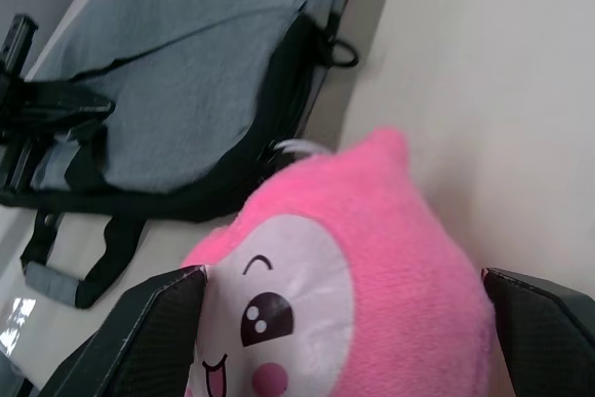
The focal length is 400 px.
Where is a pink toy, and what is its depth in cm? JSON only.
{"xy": [332, 338], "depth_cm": 8.1}
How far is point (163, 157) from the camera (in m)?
0.188
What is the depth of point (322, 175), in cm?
10.1
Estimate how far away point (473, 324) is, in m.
0.080
